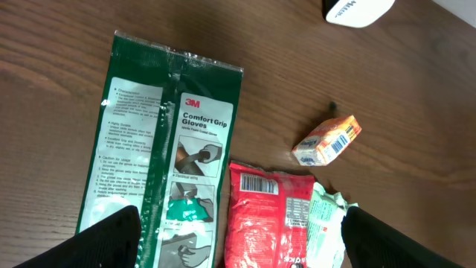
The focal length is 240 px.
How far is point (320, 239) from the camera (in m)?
0.29
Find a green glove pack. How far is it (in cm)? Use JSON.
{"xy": [169, 101], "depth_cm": 25.4}
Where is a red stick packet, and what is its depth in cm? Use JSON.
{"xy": [265, 244], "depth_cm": 25.9}
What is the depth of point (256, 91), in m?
0.31
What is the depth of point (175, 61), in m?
0.26
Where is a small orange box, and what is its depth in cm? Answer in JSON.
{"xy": [331, 137], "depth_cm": 28.0}
